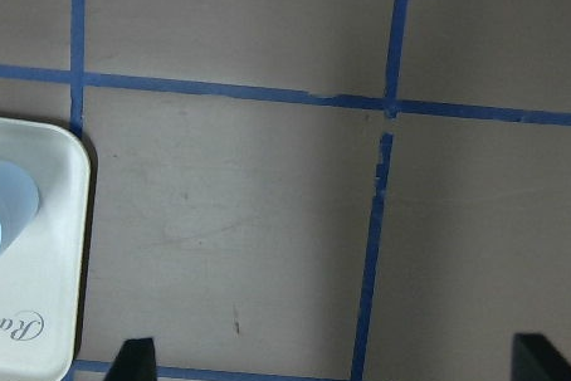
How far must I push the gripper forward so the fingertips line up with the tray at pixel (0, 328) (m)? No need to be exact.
0.31
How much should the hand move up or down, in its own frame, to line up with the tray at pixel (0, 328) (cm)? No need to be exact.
down by 13
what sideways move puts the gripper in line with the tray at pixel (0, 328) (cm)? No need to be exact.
left by 25
